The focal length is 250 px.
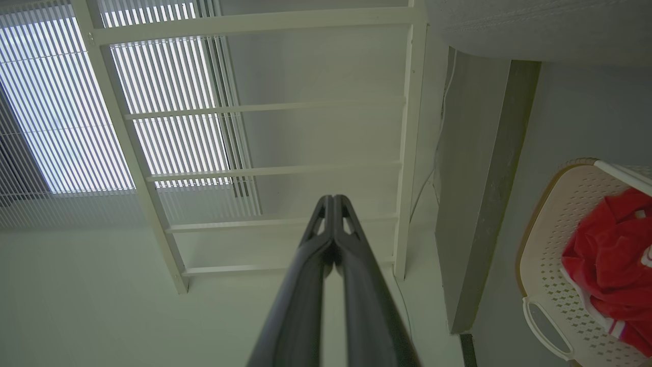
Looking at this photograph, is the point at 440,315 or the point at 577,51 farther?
the point at 440,315

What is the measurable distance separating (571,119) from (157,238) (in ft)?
3.97

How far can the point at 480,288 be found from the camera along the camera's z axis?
2.645ft

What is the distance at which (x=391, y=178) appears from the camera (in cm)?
105.7

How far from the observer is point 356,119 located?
3.210 ft

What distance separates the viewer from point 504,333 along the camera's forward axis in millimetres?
718

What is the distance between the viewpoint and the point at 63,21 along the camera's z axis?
846 mm

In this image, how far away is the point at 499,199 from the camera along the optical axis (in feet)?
2.20

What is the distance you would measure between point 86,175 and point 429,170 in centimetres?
154.6

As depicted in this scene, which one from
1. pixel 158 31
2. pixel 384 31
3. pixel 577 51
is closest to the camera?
pixel 577 51

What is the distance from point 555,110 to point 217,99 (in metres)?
0.98

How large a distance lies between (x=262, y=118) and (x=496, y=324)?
41.91 inches

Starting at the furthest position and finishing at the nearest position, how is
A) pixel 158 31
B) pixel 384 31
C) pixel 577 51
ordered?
pixel 384 31 > pixel 158 31 > pixel 577 51

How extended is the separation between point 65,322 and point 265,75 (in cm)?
129.2

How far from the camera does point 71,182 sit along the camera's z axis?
44.19 inches

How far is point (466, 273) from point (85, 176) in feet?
5.33

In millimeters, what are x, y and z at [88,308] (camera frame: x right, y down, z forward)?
(-985, 520, 979)

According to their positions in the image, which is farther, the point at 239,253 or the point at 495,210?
the point at 239,253

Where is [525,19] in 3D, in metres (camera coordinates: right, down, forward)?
(0.165, -0.135, 0.197)

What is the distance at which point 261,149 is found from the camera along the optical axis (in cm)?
103.1

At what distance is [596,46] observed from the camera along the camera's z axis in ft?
0.54

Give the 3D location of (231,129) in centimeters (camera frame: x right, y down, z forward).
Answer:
(-36.5, -20.6, 96.0)
